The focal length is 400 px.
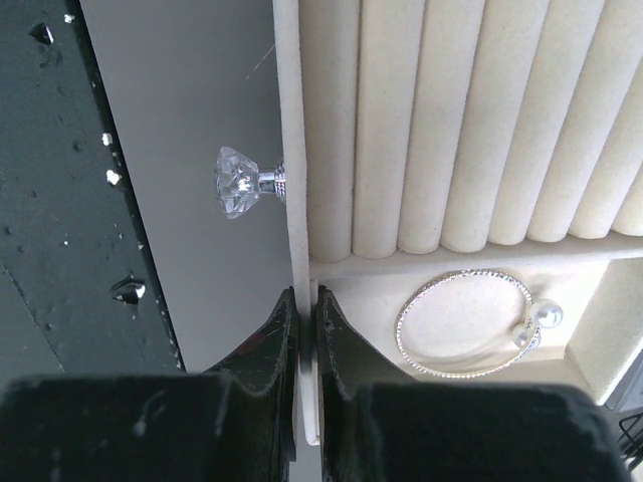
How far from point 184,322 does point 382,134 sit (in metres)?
0.158

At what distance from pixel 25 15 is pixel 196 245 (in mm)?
112

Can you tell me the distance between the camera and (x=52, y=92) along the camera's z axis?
150 mm

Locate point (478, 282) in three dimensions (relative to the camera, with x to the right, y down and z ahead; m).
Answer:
(0.085, 0.021, 0.213)

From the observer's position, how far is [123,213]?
0.184 meters

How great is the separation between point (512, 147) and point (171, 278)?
178 millimetres

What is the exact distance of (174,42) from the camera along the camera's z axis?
0.492ft

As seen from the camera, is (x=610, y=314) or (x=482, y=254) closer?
(x=482, y=254)

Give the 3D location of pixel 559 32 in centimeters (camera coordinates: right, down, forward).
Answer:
(8.6, -7.7, 14.1)

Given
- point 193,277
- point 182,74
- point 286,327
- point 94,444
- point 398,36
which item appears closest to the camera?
point 94,444

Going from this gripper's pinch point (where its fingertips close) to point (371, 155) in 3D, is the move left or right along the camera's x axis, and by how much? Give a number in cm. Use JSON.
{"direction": "right", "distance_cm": 2.4}

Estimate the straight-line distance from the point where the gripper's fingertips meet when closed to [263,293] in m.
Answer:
0.088

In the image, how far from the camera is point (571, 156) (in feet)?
0.541

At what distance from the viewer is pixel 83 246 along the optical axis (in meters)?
0.188

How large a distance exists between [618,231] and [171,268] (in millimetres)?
226

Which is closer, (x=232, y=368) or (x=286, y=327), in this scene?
(x=232, y=368)

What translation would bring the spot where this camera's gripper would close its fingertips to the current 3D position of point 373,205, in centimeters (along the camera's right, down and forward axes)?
(2.6, -3.7, 2.0)

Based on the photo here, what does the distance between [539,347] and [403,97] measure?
0.622 feet

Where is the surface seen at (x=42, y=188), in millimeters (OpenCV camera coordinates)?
(-121, -24, 169)

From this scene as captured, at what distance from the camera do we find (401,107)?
15.0cm

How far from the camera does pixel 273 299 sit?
236 mm

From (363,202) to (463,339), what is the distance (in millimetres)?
121

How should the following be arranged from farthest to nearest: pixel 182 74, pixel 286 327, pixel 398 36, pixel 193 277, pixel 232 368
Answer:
pixel 193 277, pixel 182 74, pixel 398 36, pixel 286 327, pixel 232 368

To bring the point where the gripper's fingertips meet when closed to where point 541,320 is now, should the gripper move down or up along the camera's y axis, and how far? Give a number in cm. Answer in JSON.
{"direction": "down", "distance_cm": 2.4}

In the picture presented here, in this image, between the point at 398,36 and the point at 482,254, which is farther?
the point at 482,254

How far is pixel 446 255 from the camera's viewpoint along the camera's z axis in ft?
0.610

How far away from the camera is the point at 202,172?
182 millimetres
